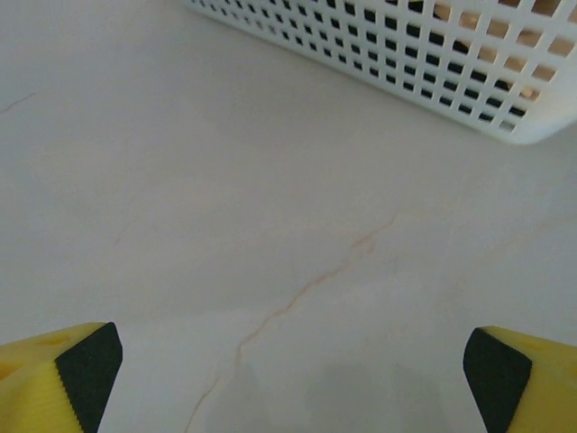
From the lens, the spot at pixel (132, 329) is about 0.17m away.
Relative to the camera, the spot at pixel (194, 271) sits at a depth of 0.18m.
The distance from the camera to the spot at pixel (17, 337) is 0.18m.
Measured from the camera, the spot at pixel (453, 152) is 0.19m away.
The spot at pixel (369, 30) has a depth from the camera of 0.17m.
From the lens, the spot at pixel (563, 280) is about 0.15m away.
